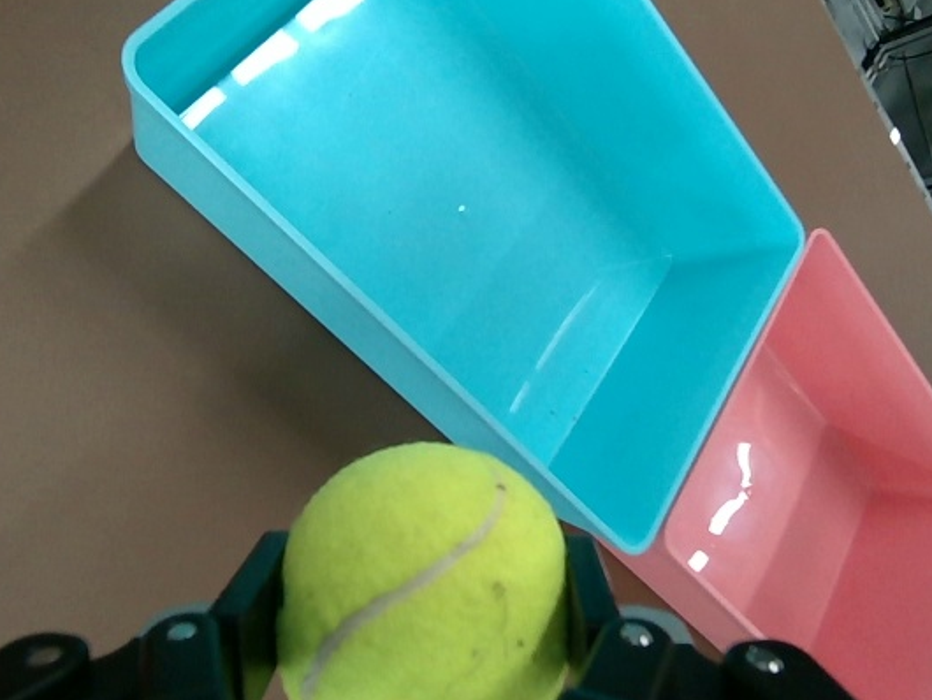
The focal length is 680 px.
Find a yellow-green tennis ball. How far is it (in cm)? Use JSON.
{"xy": [424, 590], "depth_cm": 12.5}
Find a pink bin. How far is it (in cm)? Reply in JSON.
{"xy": [843, 512], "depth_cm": 59.3}
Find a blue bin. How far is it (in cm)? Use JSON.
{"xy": [473, 231], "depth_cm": 42.3}
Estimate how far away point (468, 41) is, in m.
0.430
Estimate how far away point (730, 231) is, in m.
0.459
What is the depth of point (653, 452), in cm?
38.5
